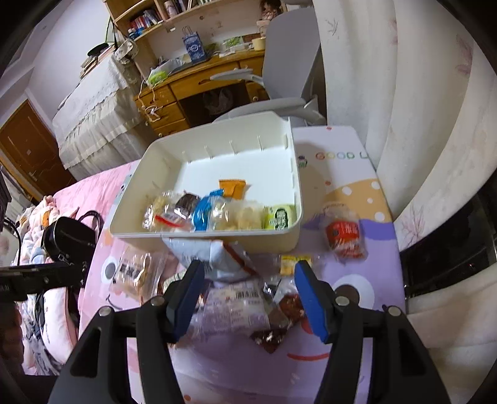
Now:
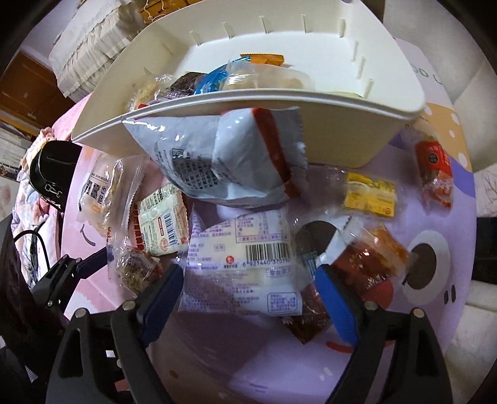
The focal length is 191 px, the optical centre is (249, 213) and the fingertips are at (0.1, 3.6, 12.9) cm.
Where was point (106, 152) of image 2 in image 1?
[134, 246]
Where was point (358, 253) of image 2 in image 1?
[292, 298]
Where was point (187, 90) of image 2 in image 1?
[187, 209]
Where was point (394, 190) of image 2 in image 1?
[311, 259]
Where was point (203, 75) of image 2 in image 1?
[197, 199]
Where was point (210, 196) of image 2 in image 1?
[209, 276]
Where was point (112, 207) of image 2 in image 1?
[145, 283]
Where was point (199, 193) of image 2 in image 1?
[204, 275]
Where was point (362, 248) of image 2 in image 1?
[294, 294]
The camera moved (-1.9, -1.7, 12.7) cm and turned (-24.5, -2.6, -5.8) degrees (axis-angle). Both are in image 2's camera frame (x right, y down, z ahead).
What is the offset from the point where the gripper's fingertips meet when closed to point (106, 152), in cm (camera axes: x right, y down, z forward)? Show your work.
In image 1: (134, 246)
Lens distortion: too large to triangulate
Depth by eye ≈ 17.8 cm
Right of the camera ≈ -17.7 cm
Down from the camera ≈ -7.6 cm
From the fingertips = (right, down, depth) - fingertips = (-17.7, -7.6, 17.8) - (0.1, 3.6, 12.9) = (-17.8, -11.2, 4.9) cm
Is that point where the fingertips would close? no
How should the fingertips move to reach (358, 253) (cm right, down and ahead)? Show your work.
In image 1: (292, 298)
Lens distortion: too large to triangulate
Depth by eye ≈ 11.3 cm
Right of the camera ≈ 7.4 cm
Down from the camera ≈ 2.7 cm
From the fingertips = (right, down, depth) - fingertips = (7.4, 2.7, 11.3) - (0.1, 3.6, 12.9) = (7.3, -0.9, -1.6) cm
Is that point where the fingertips would close? no
